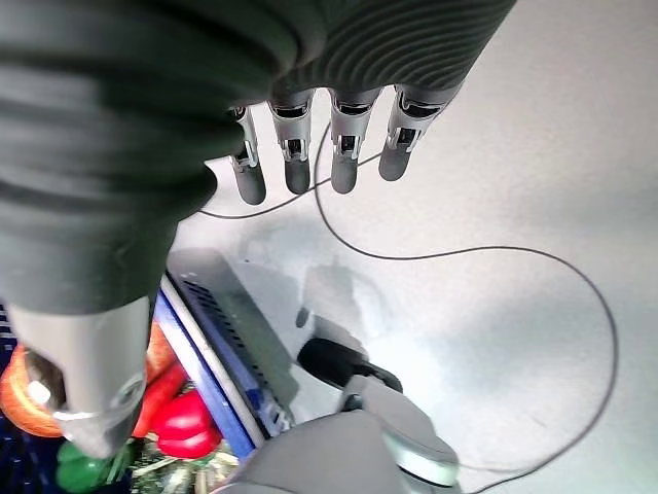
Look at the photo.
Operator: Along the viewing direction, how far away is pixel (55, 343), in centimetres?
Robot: 6.2 cm.
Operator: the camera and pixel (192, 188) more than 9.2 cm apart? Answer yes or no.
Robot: No.
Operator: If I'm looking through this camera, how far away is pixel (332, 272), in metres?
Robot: 0.629 m.
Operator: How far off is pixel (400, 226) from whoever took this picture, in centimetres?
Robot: 63.6 cm.
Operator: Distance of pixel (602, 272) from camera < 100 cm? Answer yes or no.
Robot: Yes.
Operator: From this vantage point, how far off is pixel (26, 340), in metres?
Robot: 0.063 m.
